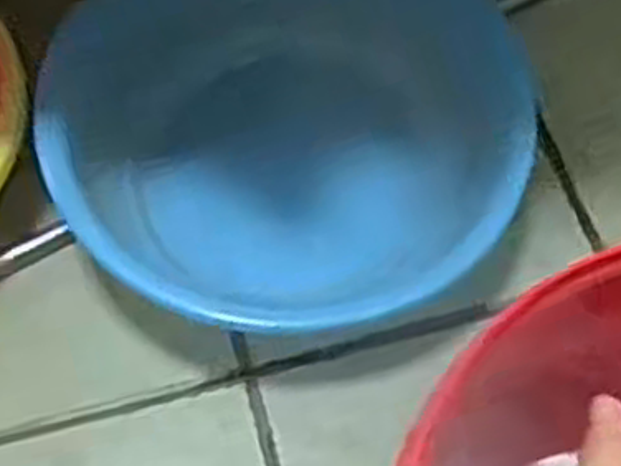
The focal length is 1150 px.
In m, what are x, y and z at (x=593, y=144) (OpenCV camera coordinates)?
(0.241, -0.075, 0.973)

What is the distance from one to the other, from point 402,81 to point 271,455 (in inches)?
12.78

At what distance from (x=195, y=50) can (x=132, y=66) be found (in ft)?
0.18

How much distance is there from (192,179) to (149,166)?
0.123 feet

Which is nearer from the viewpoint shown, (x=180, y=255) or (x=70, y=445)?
(x=70, y=445)

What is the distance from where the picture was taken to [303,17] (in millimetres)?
960

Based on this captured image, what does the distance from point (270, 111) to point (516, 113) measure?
0.21 meters

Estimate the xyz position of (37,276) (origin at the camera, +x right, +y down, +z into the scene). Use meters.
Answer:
(-0.216, 0.035, 0.913)

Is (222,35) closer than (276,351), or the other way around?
(276,351)

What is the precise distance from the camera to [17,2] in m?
0.93

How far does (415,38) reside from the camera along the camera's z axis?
3.089ft

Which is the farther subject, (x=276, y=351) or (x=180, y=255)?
(x=180, y=255)

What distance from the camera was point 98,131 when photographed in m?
0.95

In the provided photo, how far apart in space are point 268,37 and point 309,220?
6.18 inches

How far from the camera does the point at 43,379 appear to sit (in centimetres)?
88.2

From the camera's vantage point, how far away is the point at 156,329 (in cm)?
89.5

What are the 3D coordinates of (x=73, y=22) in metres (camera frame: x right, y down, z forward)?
(-0.193, -0.171, 0.945)

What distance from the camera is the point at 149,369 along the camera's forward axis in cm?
88.4

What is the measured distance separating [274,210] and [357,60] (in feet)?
0.47

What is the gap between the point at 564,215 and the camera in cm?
95.6

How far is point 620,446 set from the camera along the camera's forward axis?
426 millimetres
